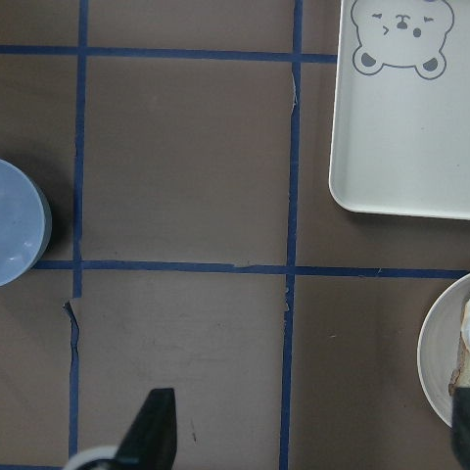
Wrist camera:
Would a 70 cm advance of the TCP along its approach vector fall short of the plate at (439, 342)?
no

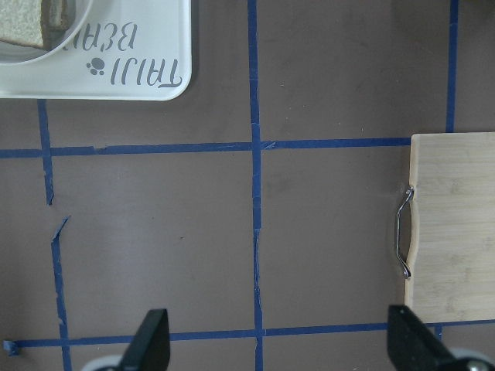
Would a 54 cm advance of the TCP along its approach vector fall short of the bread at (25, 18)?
no

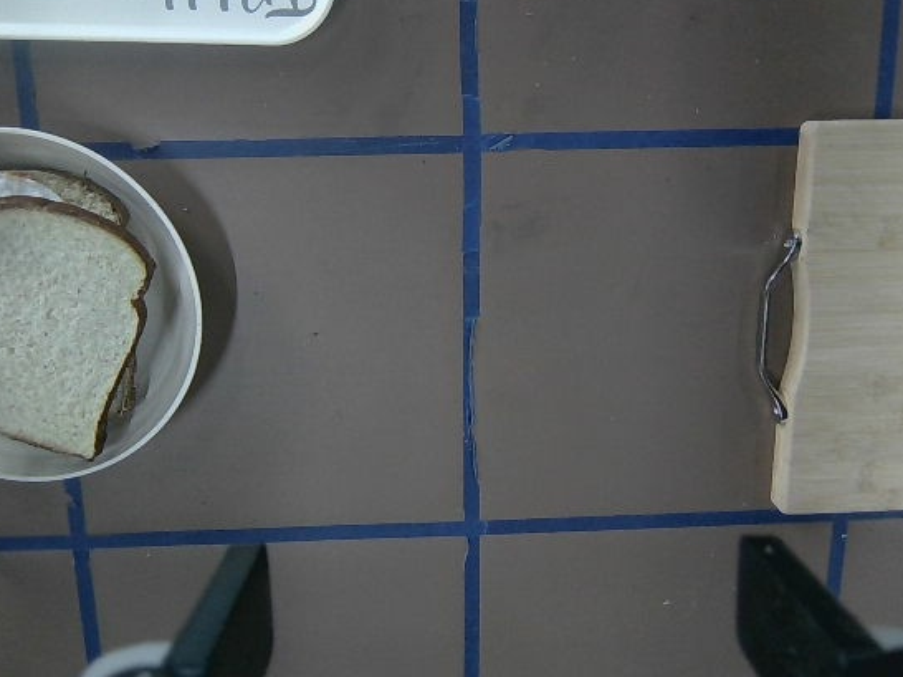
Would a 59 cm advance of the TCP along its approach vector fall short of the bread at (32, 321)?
no

